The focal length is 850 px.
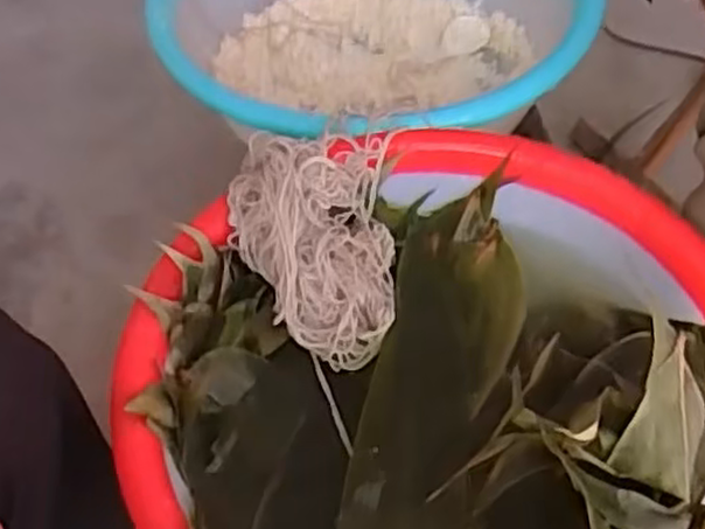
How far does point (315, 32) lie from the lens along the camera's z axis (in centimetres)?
82.1

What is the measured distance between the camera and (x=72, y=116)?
4.368 feet

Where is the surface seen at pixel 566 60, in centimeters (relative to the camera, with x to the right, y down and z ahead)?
(15.5, -14.7, 62.3)

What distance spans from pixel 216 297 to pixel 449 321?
0.485 feet

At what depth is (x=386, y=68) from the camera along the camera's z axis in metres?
0.784

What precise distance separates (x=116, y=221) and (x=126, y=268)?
6.4 cm

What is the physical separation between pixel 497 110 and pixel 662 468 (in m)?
0.292

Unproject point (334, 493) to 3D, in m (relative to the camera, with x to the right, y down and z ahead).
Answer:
(-0.010, 0.130, 0.472)

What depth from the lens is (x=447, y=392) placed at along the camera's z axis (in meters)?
0.514

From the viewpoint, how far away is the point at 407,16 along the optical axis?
0.800 m

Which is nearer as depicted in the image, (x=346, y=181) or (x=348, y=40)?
(x=346, y=181)

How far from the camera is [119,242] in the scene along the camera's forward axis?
1073mm

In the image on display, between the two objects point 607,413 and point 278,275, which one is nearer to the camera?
point 607,413

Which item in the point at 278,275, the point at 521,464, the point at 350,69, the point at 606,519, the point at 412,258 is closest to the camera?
the point at 606,519

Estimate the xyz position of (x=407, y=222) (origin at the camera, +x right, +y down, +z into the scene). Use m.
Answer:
(0.038, -0.029, 0.590)

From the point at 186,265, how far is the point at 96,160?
0.924 meters

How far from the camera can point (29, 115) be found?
1.333 metres

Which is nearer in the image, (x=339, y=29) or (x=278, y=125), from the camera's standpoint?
(x=278, y=125)

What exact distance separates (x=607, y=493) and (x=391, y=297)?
18.1 centimetres

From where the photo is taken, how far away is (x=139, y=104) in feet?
4.338

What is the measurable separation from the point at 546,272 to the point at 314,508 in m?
0.240

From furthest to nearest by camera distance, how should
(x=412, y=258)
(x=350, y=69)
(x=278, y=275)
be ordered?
1. (x=350, y=69)
2. (x=412, y=258)
3. (x=278, y=275)

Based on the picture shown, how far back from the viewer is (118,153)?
1.325 metres
